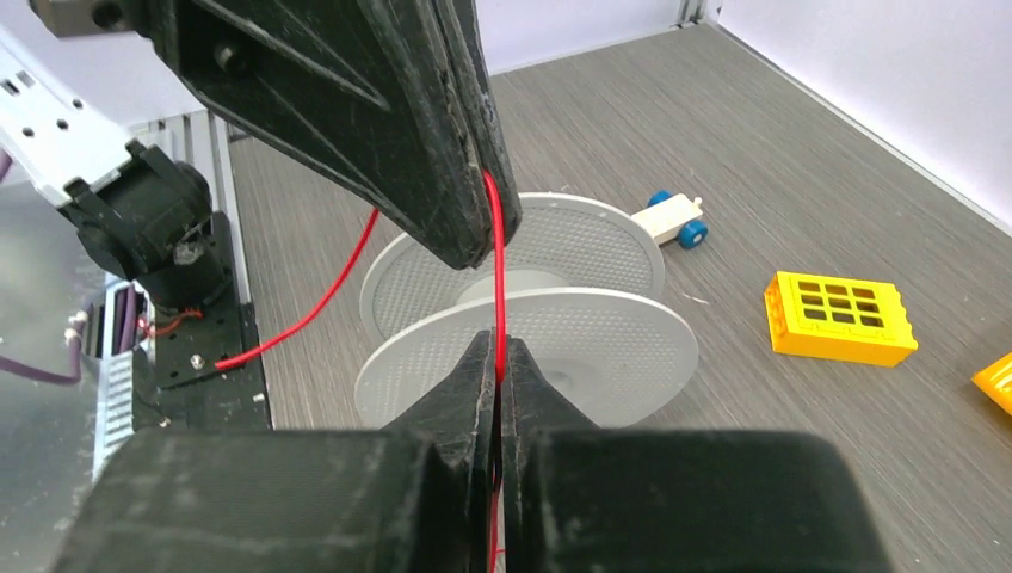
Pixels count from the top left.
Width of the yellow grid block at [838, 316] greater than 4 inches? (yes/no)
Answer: No.
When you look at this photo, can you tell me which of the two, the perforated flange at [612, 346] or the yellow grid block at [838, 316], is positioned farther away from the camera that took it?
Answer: The yellow grid block.
